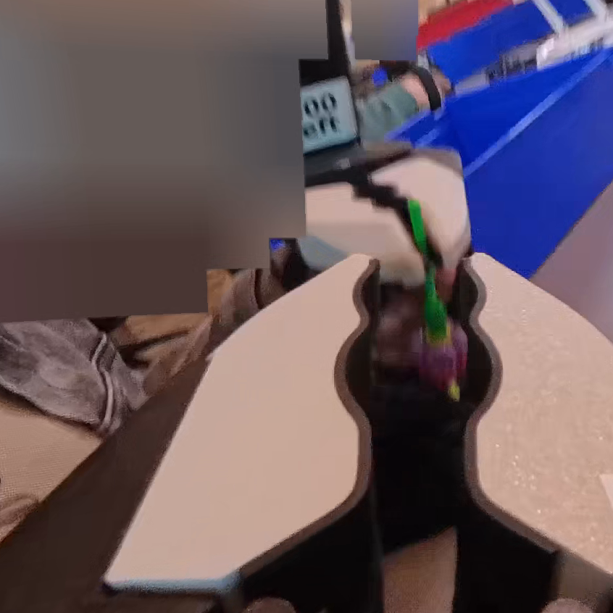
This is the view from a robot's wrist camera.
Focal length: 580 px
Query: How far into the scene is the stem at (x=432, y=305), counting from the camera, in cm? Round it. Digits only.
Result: 18
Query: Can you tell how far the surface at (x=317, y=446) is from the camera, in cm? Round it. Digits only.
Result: 8
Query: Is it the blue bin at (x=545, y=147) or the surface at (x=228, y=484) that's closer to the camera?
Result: surface at (x=228, y=484)
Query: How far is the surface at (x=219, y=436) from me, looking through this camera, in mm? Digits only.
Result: 85
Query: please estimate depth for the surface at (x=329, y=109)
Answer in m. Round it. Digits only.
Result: 0.28
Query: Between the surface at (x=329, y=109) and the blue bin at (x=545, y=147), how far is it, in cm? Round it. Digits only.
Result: 20
